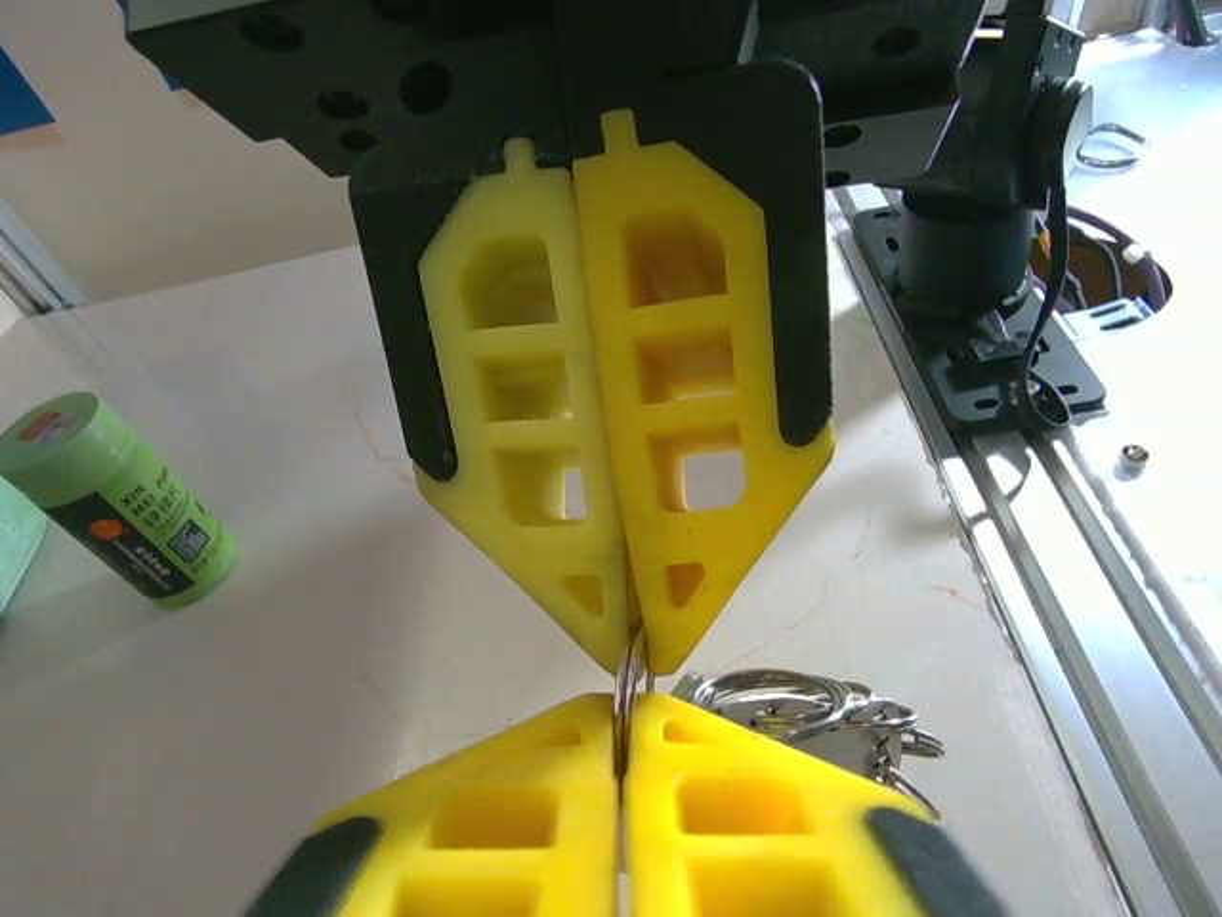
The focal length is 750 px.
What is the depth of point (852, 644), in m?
0.29
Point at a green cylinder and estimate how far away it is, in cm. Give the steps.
Position in the image: (83, 467)
Opposite edges: (25, 414), (218, 583)
Size in the image = sqrt((218 - 25)**2 + (583 - 414)**2) = 257 px
Actual size ~ 11.5 cm
Distance = focal length * actual size / size in the image = 750 * 11.5 / 257 = 33.6 cm
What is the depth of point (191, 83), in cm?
9.1
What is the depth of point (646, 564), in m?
0.09
